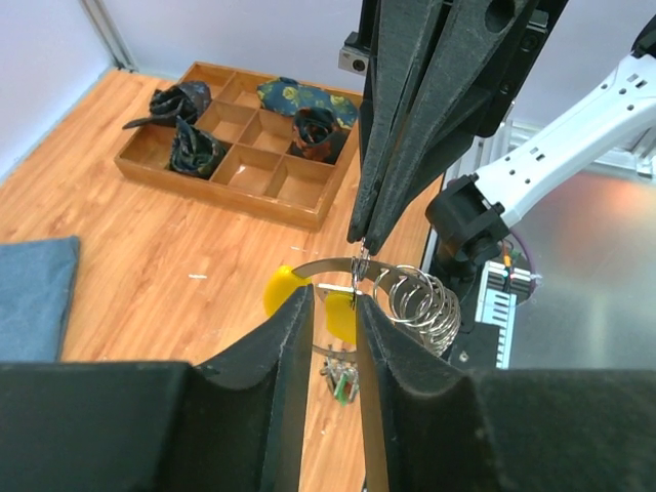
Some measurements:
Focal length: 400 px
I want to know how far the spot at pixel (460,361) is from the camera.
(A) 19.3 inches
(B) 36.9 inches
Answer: A
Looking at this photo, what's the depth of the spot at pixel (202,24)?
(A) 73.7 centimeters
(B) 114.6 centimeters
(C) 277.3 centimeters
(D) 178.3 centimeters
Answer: A
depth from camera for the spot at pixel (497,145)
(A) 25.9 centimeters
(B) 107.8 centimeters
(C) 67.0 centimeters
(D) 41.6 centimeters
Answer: C
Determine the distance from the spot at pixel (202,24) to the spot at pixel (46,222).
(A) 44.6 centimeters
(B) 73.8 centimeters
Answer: A
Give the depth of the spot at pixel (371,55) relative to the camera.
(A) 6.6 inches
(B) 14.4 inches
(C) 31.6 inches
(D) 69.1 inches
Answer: A
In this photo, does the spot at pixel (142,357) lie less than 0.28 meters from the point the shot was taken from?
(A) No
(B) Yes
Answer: A
